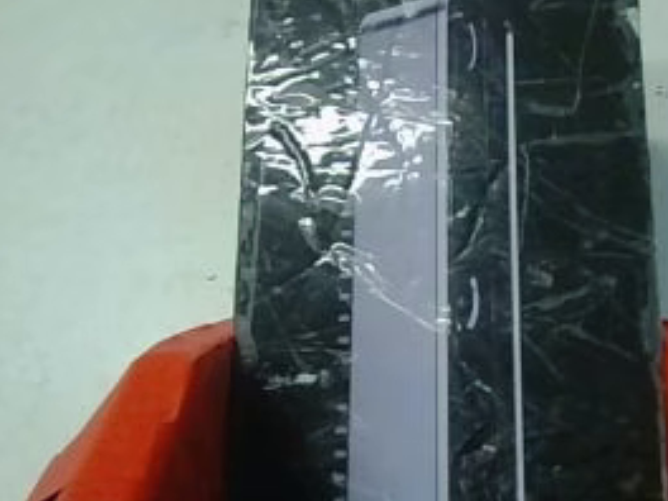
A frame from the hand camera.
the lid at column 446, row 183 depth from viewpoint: 12 centimetres
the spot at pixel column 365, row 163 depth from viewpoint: 12 centimetres
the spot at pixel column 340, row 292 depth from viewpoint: 12 centimetres
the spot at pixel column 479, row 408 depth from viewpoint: 10 centimetres
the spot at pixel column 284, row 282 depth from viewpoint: 12 centimetres
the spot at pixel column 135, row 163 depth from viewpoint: 21 centimetres
